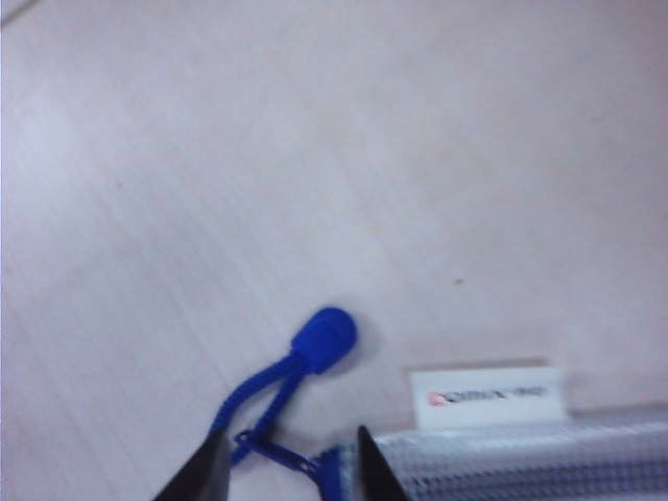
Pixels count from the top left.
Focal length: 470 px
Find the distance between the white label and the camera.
13.3 centimetres
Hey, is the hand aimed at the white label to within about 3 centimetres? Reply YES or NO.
NO
